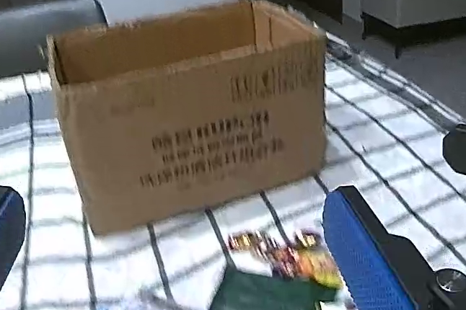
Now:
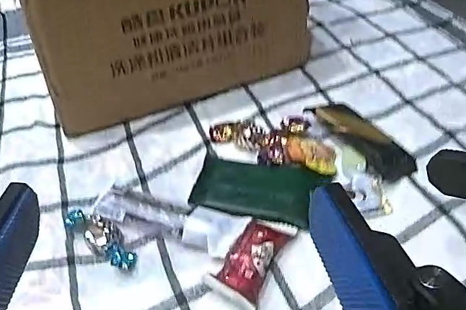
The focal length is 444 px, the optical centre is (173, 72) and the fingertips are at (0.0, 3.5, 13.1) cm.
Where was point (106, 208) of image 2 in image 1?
out of view
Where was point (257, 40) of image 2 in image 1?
[276, 154]
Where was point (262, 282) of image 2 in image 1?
out of view
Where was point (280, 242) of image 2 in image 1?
out of view
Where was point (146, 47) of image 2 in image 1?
[173, 163]
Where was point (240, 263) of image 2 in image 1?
out of view
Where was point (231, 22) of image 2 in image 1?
[253, 140]
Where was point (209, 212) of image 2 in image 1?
out of view
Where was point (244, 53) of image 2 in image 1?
[263, 165]
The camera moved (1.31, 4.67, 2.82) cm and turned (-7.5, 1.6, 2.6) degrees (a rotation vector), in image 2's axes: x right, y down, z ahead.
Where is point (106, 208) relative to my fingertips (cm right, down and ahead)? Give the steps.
Same point in image 1: out of view, so can't triangulate
Depth: about 28.5 cm
Right of the camera: about -4.5 cm
Down from the camera: about 9.1 cm
Offset = (right, down, depth) - fingertips = (-4.5, 9.1, 28.5) - (0.0, 3.5, 13.1) = (-4.5, 5.6, 15.4) cm
Between the fingers? no
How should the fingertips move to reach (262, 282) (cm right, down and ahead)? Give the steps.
Same point in image 1: out of view, so can't triangulate
Depth: about 22.2 cm
Right of the camera: about 4.9 cm
Down from the camera: about 11.5 cm
Offset = (right, down, depth) - fingertips = (4.9, 11.5, 22.2) - (0.0, 3.5, 13.1) = (4.9, 8.0, 9.1) cm
Between the fingers? no
